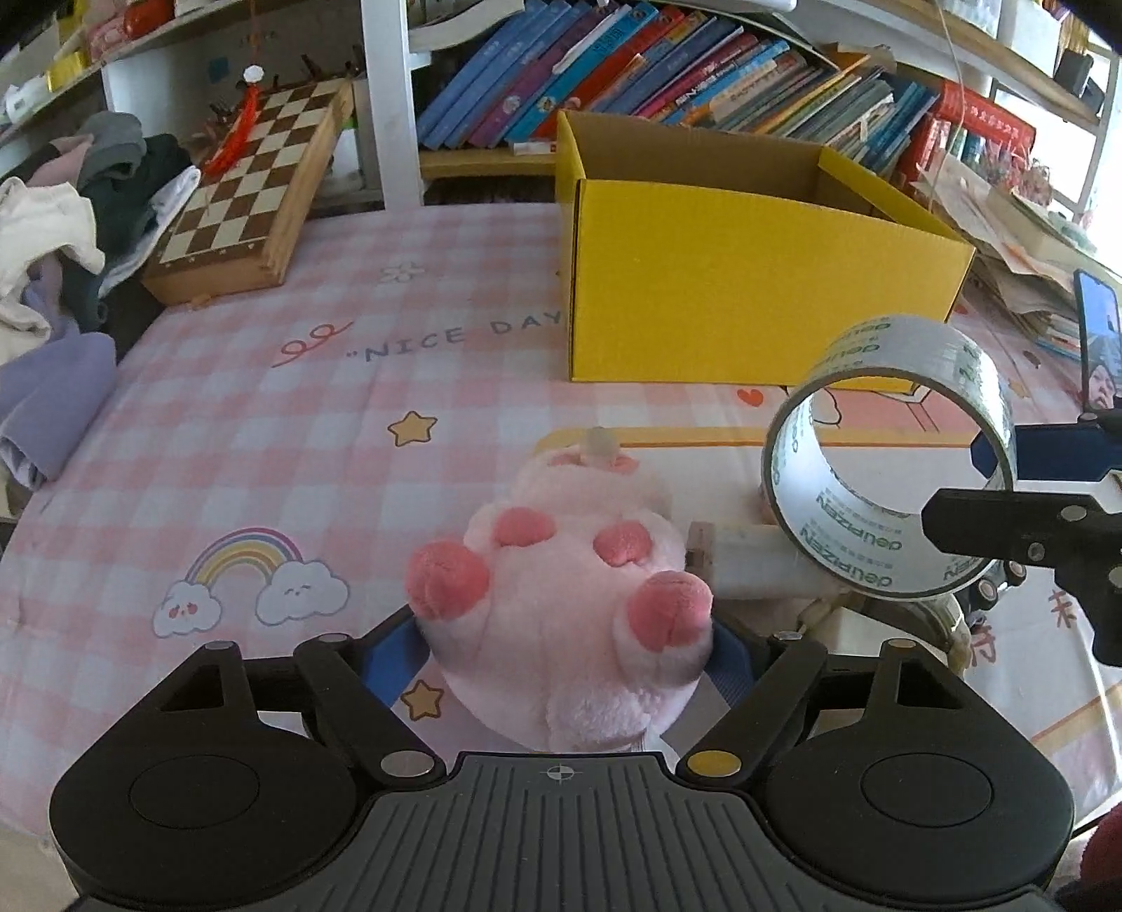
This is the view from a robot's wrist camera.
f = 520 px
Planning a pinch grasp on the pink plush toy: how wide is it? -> 7.5 centimetres, roughly.
